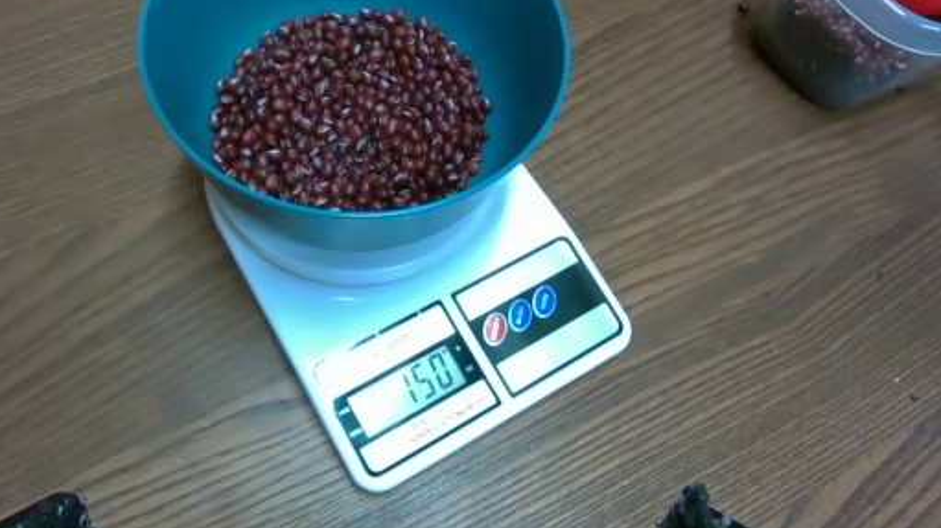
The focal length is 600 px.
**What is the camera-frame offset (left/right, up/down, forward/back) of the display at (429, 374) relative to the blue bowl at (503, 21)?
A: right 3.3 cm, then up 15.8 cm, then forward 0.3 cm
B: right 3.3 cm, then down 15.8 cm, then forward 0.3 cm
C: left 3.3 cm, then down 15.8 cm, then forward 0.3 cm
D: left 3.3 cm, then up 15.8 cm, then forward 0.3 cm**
C

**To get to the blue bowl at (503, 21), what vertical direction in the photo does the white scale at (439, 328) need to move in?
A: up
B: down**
A

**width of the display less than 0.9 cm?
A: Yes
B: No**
B

